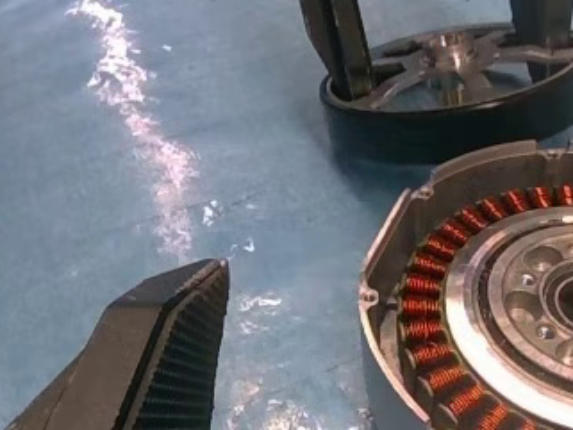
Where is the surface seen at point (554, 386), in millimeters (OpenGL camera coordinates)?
(48, -31, -123)

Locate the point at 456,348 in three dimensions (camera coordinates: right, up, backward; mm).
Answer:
(33, -26, -134)

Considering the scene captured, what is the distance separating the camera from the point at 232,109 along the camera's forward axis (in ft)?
0.849

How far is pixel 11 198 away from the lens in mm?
236

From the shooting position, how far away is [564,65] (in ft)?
0.651

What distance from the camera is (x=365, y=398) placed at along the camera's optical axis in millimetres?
160

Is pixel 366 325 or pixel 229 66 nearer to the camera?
pixel 366 325

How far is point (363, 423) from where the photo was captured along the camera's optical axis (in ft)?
0.511

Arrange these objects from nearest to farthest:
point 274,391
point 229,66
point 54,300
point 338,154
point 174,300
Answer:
point 174,300 < point 274,391 < point 54,300 < point 338,154 < point 229,66

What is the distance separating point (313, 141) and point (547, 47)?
0.080 metres

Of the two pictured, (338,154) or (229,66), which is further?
(229,66)

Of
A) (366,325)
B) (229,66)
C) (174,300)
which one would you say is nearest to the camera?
(174,300)

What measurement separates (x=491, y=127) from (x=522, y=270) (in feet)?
0.176

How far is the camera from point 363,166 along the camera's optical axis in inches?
8.80

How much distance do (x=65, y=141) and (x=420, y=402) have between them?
17.3 cm

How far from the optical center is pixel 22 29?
0.332 metres

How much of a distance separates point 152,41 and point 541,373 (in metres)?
0.233

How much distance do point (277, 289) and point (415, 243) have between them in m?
0.044

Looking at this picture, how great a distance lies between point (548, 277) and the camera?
0.142m

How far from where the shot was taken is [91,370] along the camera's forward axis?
0.075 meters

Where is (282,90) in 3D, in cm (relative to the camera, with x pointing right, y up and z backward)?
(-0.1, 4.7, -26.4)

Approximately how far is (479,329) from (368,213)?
0.249ft

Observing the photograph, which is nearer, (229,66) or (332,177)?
(332,177)
